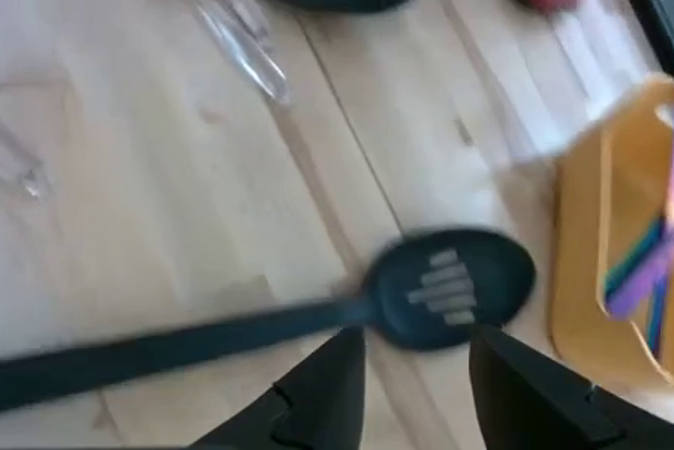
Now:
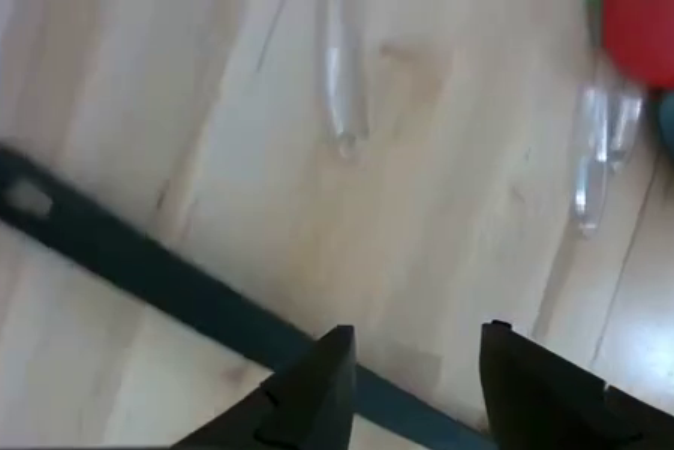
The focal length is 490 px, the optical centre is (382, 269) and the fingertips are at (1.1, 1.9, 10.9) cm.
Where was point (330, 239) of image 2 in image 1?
[83, 260]
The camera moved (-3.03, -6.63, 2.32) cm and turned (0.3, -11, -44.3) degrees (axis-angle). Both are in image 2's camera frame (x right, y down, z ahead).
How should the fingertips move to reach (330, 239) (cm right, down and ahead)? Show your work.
In image 1: (83, 260)
Lens distortion: small
With the camera's turn undone = (83, 260) rotated by (-0.3, 11, 44.3) degrees = (272, 106)
Shift in y = 106 - 239 = -133 px
Pixels from centre = 106 - 269 = -163 px
Depth = (focal length * move down - pixels from centre * move ahead) / shift = (490 * (-6.63) - (-163) * 2.32) / (-133) = (-3248.7 - (-378.16)) / (-133) = -2870.54 / (-133) = 21.6 cm
Right of the camera = (x - centre x) * depth / focal length = (330 - 382) * 21.6 / 490 = -2.3 cm
Down from the camera = (y - centre y) * depth / focal length = (239 - 269) * 21.6 / 490 = -1.3 cm
Offset = (right, down, depth) - fingertips = (-2.3, -1.3, 21.6) - (1.1, 1.9, 10.9) = (-3.4, -3.2, 10.7) cm
Between the fingers? no
